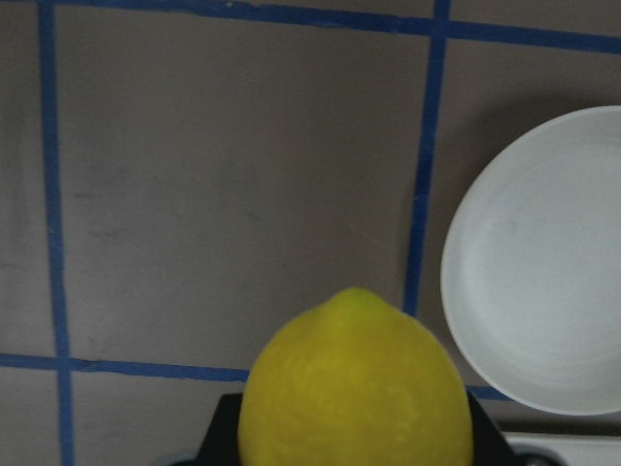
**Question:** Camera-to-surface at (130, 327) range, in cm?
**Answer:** 33.4 cm.

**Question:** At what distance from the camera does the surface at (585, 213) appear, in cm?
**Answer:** 31.7 cm.

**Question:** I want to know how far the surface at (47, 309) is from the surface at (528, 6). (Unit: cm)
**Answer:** 36.3 cm.

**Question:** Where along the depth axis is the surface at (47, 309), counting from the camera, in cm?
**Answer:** 33.1 cm.

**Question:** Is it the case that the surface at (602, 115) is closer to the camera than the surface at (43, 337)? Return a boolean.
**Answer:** True

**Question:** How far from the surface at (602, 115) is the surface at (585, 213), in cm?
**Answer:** 6.6 cm.

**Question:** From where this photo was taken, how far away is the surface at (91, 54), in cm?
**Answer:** 29.7 cm.

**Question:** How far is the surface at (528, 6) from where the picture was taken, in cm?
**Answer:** 29.4 cm.

